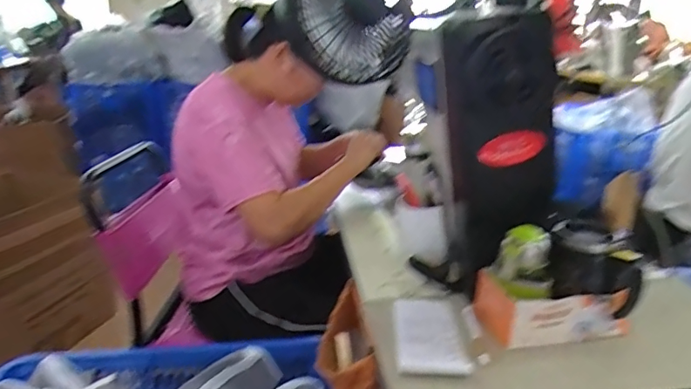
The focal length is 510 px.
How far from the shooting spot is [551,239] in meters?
0.703

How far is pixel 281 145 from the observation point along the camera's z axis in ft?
3.953

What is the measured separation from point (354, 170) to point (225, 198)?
10.52 inches

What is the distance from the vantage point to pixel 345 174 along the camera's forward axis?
3.359 feet

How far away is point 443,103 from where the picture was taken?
0.753 meters

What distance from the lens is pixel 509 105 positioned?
24.87 inches

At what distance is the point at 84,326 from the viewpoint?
1849 mm

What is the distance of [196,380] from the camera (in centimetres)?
91.7

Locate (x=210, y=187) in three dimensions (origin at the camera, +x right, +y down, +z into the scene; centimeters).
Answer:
(-27.9, -1.6, 106.7)

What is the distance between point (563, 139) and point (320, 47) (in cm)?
156.2

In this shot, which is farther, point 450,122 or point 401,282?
point 401,282

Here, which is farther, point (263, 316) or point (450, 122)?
point (263, 316)

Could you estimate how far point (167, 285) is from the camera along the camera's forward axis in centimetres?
112.1

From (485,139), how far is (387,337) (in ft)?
0.971

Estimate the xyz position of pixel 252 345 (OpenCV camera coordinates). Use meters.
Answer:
(-0.168, 0.272, 0.934)

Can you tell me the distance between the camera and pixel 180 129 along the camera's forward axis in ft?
3.638

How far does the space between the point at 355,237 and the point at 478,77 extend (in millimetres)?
522

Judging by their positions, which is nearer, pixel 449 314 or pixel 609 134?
pixel 449 314

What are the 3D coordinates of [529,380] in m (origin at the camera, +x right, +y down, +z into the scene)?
(0.225, 0.228, 0.630)

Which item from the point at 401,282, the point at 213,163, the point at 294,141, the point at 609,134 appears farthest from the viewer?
the point at 609,134

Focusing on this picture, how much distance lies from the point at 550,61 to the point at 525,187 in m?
0.175

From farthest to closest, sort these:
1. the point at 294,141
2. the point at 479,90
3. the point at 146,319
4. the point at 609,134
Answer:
the point at 609,134, the point at 294,141, the point at 146,319, the point at 479,90

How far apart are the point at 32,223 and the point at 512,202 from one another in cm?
145.8
